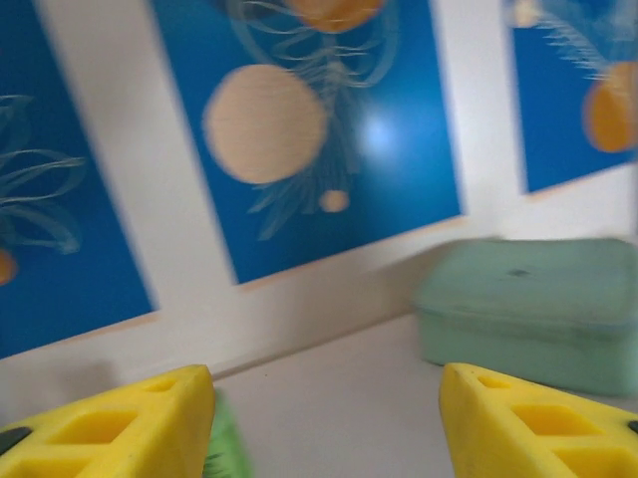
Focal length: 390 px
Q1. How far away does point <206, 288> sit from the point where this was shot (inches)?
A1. 24.3 inches.

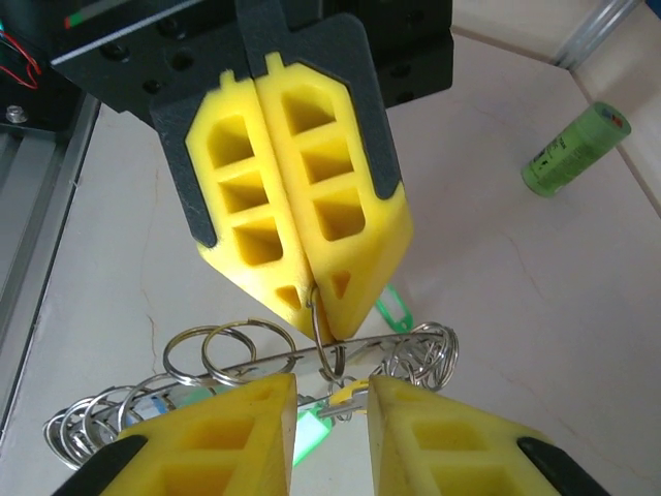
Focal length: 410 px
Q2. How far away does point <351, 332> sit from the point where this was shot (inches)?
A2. 3.9 inches.

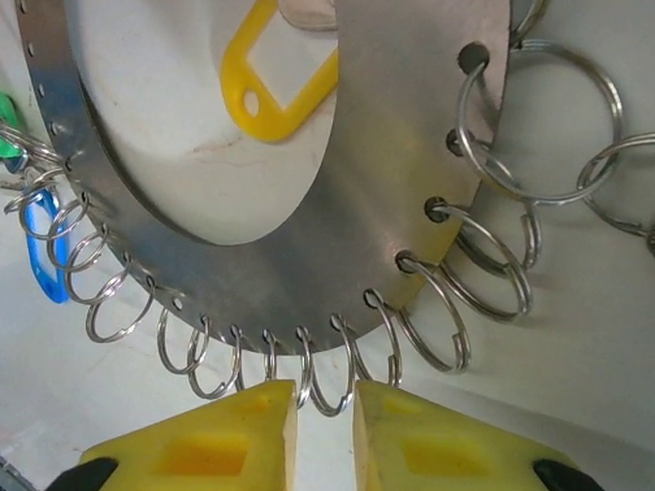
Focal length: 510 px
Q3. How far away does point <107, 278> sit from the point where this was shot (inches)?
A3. 6.5 inches.

